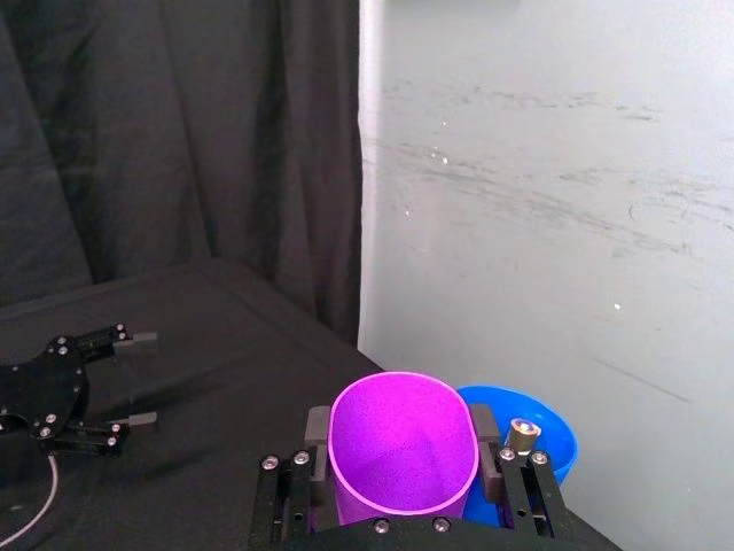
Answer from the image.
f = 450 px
<question>Find the depth of the surface at 352,240. Use centimeters.</question>
<answer>92.3 cm</answer>
<question>in the picture how much farther away the surface at 692,175 is than the surface at 166,465
Use centimeters.</question>
<answer>7.8 cm</answer>
<question>I'd like the distance from the camera to the surface at 486,286. Use centimeters.</question>
<answer>76.1 cm</answer>
<question>What is the depth value of the surface at 469,366? Use centimeters.</question>
<answer>84.7 cm</answer>
<question>The surface at 32,356 from the surface at 469,366, distance? Use centimeters.</question>
<answer>68.0 cm</answer>
<question>Say the depth of the surface at 32,356. Use centimeters.</question>
<answer>56.0 cm</answer>
